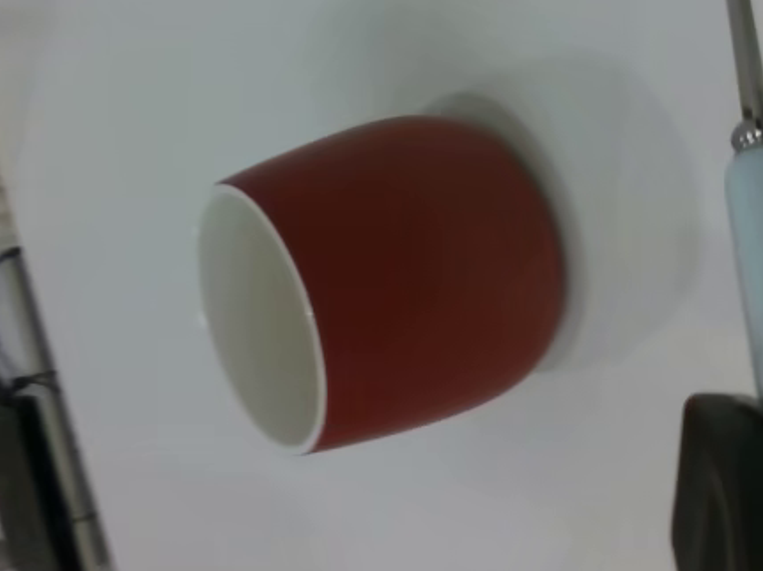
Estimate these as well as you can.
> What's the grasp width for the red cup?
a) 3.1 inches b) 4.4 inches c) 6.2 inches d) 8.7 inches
b
